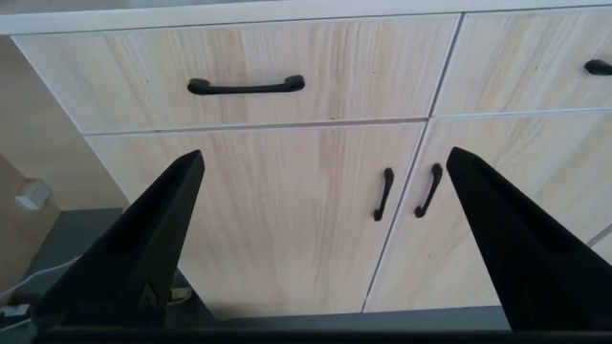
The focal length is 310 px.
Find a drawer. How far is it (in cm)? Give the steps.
Location: (316, 71)
Endpoints: (47, 85), (441, 65)
Size in pixels = √((441 − 47)² + (85 − 65)²) = 395 px
True size ≈ 46.4 cm
Depth = focal length × true size / size in pixels = 310 × 46.4 / 395 = 36.4 cm
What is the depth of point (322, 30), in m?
0.328
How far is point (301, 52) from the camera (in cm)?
34.6
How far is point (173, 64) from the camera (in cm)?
34.7
